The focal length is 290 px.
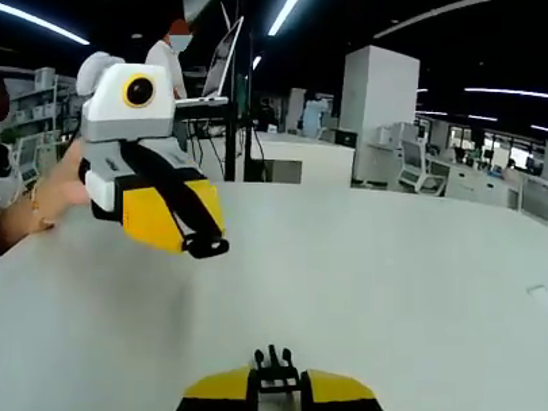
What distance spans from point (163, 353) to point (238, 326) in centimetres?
5.0

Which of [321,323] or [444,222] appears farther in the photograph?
[444,222]

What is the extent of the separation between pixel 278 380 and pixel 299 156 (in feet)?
6.44

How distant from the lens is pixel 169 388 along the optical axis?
0.363ft

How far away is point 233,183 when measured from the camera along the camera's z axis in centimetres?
56.2

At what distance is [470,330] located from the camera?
16.2cm

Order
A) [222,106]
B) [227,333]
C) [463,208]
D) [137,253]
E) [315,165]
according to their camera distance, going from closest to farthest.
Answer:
[227,333] → [137,253] → [463,208] → [222,106] → [315,165]

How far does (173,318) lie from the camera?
16.4 cm

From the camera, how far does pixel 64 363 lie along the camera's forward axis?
0.357 ft

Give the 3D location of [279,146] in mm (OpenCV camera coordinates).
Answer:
(36, -422, 2012)

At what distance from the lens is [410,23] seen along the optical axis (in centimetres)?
308.2

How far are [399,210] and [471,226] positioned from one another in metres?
0.15

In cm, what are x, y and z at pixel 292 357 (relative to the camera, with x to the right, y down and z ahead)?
(1.0, 8.3, 14.0)

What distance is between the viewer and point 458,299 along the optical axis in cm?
20.5

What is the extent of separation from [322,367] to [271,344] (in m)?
0.03

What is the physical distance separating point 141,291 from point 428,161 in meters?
3.37

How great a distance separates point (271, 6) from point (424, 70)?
9.898 feet

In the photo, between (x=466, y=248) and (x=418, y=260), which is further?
(x=466, y=248)

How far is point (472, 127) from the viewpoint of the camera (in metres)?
4.37

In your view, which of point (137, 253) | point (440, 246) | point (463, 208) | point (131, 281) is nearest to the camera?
point (131, 281)

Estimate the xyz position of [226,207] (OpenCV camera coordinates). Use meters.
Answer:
(-0.067, 0.002, 0.399)

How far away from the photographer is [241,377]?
3.73 inches

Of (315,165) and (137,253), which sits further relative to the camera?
(315,165)
